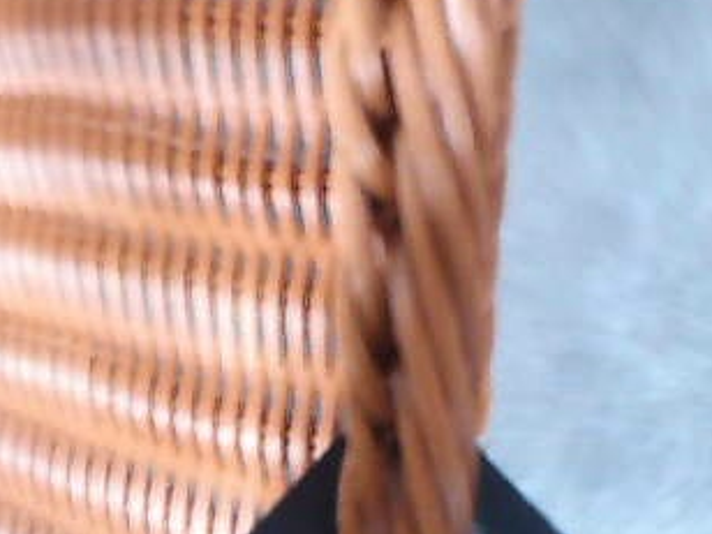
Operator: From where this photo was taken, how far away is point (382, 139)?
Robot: 102 mm
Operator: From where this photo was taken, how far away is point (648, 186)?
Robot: 223 mm
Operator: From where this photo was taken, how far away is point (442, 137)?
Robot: 98 mm
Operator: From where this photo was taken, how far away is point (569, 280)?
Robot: 235 mm
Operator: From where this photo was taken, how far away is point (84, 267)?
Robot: 213 mm
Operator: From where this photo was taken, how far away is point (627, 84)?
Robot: 221 mm
